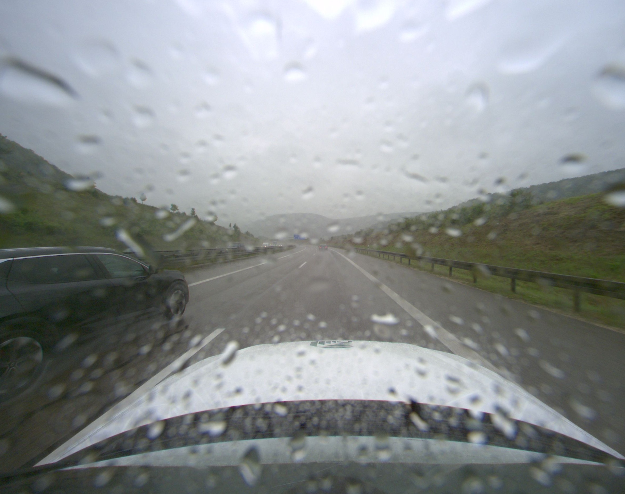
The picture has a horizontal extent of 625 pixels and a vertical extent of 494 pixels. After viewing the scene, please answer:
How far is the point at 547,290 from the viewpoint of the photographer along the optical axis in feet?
27.5

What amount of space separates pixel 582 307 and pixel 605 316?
0.95 meters

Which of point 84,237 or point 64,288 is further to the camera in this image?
point 84,237

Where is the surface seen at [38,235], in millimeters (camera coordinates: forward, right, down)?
(33546, -33152, -1452)

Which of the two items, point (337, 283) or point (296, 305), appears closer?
point (296, 305)

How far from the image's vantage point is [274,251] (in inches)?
2037

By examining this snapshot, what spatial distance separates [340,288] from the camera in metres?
8.86

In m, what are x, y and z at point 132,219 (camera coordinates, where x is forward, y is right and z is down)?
(62.71, -41.70, -6.27)

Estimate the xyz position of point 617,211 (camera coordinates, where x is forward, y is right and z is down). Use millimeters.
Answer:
(10526, 13475, -1519)

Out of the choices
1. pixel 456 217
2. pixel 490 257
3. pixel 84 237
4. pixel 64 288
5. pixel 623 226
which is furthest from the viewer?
pixel 84 237

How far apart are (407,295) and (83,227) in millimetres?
54868

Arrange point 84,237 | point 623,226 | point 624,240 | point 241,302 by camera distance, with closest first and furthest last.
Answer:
point 241,302 < point 624,240 < point 623,226 < point 84,237

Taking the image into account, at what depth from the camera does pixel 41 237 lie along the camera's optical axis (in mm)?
33549

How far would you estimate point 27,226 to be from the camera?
3312cm

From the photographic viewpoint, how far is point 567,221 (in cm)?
1244

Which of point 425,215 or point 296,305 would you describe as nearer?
point 296,305

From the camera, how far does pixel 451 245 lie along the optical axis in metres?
20.8

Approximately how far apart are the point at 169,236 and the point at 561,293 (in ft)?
222

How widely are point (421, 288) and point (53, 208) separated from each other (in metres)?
60.7

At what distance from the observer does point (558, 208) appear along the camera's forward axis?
14.4m

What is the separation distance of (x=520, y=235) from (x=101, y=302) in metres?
18.3

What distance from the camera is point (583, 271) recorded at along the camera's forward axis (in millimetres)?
8418

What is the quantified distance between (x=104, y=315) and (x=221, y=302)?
3476 millimetres
